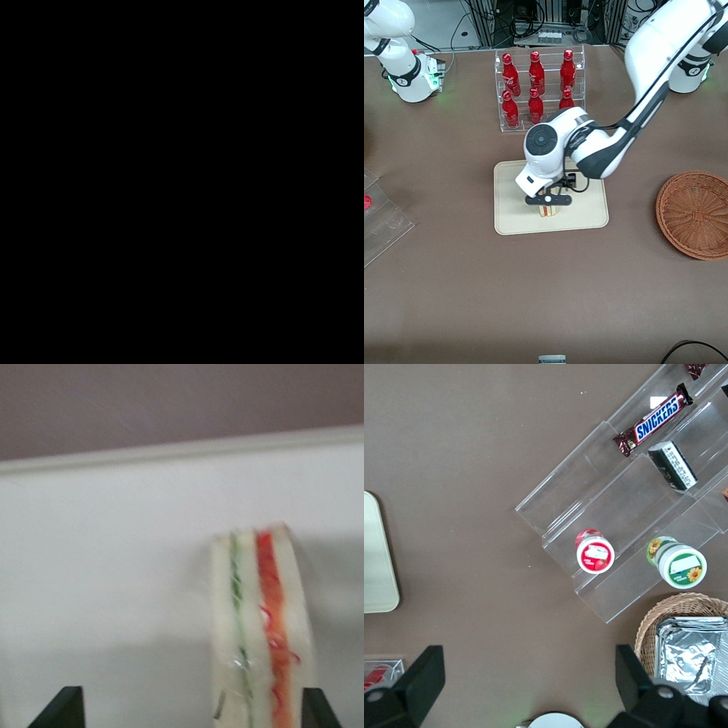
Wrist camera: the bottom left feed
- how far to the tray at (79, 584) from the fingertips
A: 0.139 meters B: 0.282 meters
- A: 0.139 meters
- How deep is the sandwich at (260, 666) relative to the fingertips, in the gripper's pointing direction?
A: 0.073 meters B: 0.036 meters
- B: 0.036 meters
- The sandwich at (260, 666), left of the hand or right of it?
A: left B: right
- B: right
